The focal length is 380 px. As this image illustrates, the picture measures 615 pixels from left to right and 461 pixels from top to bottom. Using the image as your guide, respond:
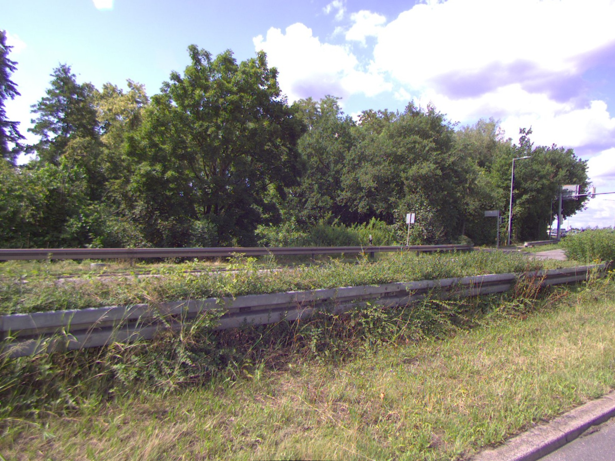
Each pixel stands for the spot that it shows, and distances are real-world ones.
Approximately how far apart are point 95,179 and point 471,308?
31.2m

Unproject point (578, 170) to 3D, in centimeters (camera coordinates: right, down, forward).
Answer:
(3454, -729, 4919)

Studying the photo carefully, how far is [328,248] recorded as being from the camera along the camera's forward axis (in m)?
18.3

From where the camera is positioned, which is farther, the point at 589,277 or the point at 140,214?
the point at 140,214

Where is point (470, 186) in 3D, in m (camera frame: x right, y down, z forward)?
(11.88, -3.05, 28.01)

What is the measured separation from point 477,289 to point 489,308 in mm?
334

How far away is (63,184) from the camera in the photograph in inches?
605

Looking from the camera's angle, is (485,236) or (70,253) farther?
(485,236)

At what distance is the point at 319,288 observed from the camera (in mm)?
4168

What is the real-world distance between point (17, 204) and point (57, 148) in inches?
852

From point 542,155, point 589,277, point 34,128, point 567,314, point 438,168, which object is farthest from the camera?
point 542,155

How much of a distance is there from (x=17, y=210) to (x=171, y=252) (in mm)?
6223

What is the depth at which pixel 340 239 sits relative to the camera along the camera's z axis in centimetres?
2136

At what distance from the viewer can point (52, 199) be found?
15.4 m

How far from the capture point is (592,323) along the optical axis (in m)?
5.87

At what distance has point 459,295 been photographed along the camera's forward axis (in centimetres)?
546

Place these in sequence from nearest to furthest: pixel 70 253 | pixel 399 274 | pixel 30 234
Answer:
1. pixel 399 274
2. pixel 70 253
3. pixel 30 234

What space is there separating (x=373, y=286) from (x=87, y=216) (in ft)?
47.9

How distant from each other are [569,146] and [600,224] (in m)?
59.7

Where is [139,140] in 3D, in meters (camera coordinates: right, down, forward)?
(-7.13, -3.64, 15.88)

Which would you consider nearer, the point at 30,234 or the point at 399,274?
the point at 399,274

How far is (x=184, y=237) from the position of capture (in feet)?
52.0

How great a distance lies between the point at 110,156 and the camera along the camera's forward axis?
2974 centimetres
